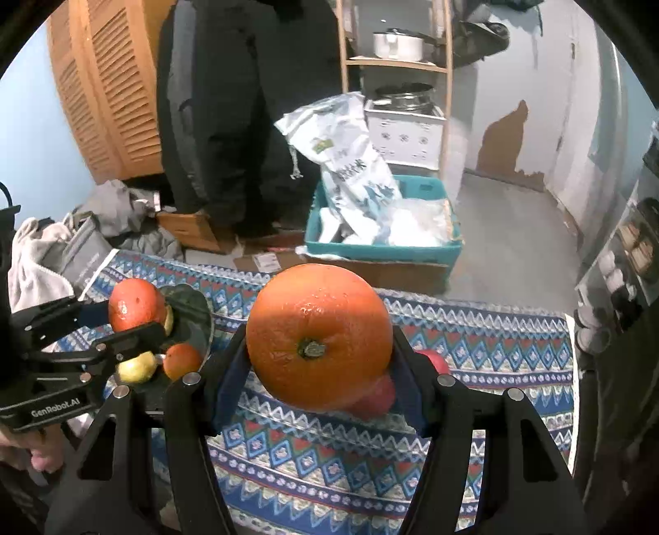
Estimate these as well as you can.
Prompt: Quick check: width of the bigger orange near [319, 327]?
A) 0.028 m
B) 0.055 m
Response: B) 0.055 m

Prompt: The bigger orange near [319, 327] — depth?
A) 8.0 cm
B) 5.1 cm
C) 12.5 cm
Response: A) 8.0 cm

